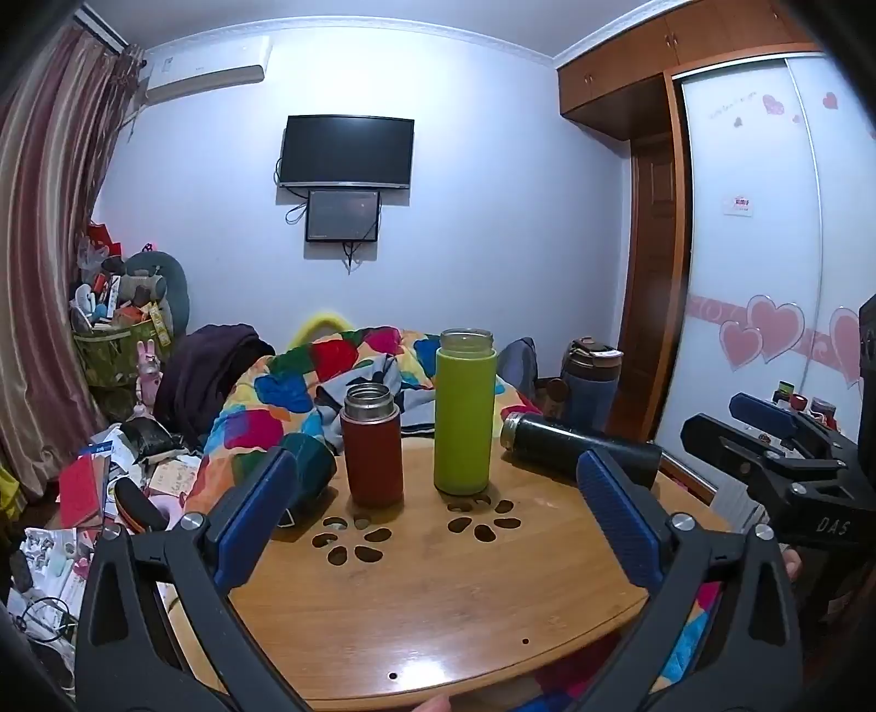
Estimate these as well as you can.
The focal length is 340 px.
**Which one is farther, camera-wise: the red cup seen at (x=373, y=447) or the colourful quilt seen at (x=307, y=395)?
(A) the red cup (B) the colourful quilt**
B

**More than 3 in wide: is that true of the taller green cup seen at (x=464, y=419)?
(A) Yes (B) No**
B

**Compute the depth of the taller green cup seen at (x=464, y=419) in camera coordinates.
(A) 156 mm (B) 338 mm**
B

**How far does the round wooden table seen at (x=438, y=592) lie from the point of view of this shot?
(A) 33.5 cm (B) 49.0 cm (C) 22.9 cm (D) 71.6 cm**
C

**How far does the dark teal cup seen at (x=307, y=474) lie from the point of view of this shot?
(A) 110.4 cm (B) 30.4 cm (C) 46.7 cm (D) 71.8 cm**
B

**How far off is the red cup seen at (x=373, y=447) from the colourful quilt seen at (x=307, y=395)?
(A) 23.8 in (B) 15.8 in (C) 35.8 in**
A

